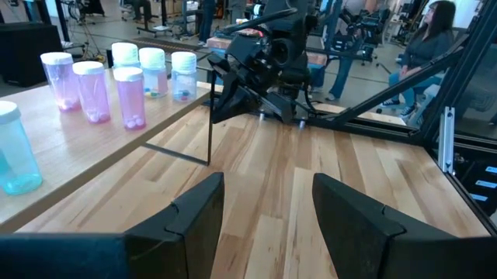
Question: Could you work out how far sideways the hand needs to shift to line up with the bottle at <21, 179>? Report lengths in inches.
Answer: 7.2 inches left

Question: Work out how the tool tip must move in its own frame to touch the white cap at <52, 58>. Report lengths in inches.
Answer: 9.2 inches left, then 1.9 inches up, then 7.8 inches forward

Question: Range to the bottle at <21, 179>? Report lengths in inches.
Answer: 7.3 inches

